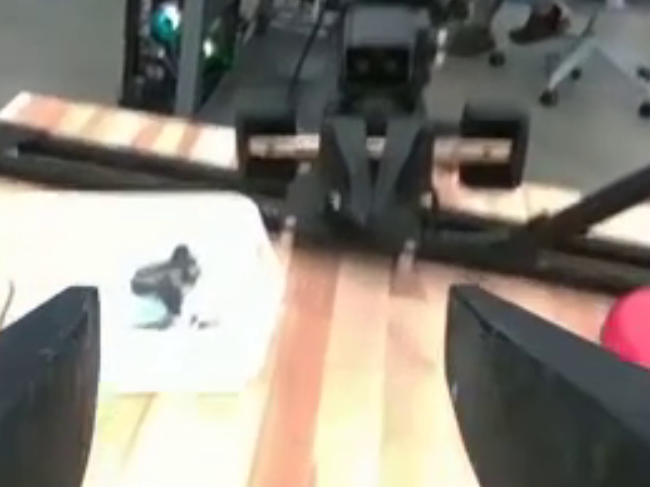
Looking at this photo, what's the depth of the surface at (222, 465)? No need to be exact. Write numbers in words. fifty-three centimetres
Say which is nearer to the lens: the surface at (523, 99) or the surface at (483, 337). the surface at (483, 337)
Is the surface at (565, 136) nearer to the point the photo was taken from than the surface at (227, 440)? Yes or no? no
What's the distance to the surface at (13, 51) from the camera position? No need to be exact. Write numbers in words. three hundred four centimetres
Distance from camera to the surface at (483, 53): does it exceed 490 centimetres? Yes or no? no
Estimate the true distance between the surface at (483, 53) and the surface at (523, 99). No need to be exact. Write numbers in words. thirty-eight centimetres
